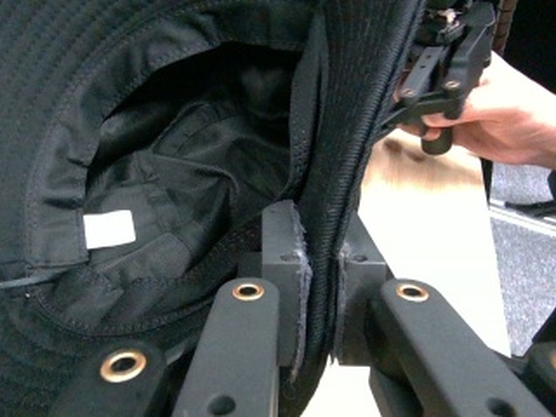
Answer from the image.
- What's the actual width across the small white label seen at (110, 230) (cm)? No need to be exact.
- It measures about 3 cm.
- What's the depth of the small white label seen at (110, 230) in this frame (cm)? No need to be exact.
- Close to 24 cm.
